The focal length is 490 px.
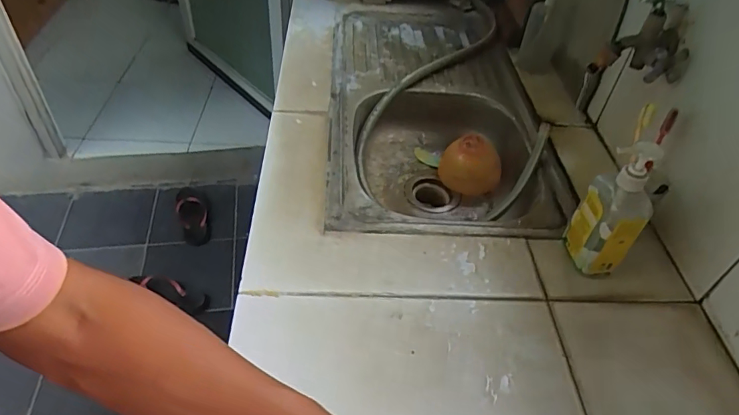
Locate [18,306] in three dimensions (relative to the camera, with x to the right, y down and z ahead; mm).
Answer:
(-211, 60, 297)

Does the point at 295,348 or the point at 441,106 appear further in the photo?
the point at 441,106

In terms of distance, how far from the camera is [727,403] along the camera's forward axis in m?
0.559

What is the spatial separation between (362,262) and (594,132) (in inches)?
20.79

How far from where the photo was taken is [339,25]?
1.096 metres

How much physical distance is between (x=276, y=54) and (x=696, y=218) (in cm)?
162.1

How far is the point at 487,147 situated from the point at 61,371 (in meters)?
0.736

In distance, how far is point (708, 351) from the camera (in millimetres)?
606

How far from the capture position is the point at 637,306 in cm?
64.1

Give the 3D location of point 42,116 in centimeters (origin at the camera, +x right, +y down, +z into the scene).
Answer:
(-111.5, -31.2, 168.4)

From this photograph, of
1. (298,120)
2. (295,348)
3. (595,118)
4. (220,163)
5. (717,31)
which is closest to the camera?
(295,348)

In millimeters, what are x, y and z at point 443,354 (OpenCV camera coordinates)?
(86, 172, 577)

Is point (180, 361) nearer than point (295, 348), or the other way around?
point (180, 361)

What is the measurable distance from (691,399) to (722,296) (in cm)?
15.4

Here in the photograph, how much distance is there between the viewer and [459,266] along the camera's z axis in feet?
2.234

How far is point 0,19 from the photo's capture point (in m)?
1.486

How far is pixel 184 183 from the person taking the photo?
1.936 metres

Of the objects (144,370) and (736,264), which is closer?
(144,370)

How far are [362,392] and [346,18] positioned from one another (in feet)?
3.009

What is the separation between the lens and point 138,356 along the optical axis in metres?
0.333

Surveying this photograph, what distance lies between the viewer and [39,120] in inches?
65.88

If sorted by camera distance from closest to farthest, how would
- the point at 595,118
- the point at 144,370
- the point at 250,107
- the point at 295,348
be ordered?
1. the point at 144,370
2. the point at 295,348
3. the point at 595,118
4. the point at 250,107

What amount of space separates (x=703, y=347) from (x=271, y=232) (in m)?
0.578
